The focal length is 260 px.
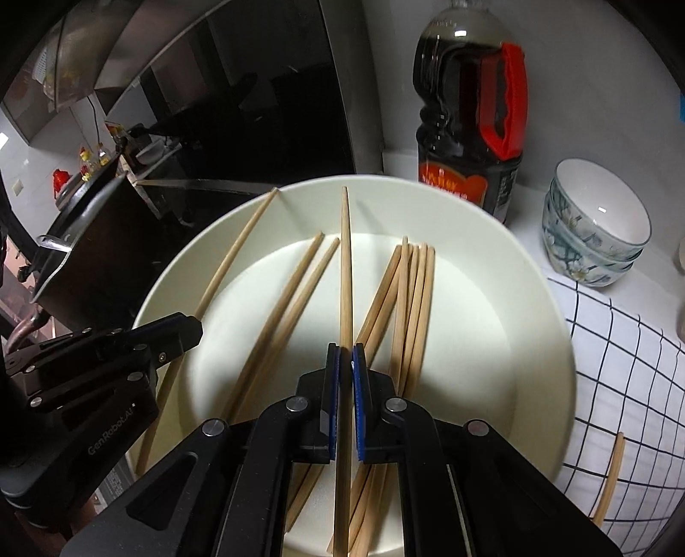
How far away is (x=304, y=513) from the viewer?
0.12 m

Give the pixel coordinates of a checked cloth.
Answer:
[617,368]

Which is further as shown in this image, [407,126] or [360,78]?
[407,126]

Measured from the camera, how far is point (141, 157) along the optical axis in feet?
2.26

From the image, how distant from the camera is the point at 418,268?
20.4 cm

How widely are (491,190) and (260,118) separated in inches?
10.67

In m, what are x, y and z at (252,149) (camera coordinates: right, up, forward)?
(-0.129, 0.200, 0.316)

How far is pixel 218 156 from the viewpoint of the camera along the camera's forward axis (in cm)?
36.5

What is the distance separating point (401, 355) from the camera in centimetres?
16.5

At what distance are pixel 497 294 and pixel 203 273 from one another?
0.24 metres

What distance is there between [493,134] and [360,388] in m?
0.20

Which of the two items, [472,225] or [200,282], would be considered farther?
[200,282]

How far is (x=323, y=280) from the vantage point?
0.715ft

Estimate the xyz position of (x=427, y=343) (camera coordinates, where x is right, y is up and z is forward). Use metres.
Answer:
(0.057, -0.036, 0.172)

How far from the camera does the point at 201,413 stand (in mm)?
167

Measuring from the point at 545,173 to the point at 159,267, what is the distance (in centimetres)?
44.4

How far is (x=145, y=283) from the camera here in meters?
0.21

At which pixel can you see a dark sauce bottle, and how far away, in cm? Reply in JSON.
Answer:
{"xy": [466, 107], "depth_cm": 14.4}

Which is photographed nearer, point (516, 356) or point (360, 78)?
point (516, 356)
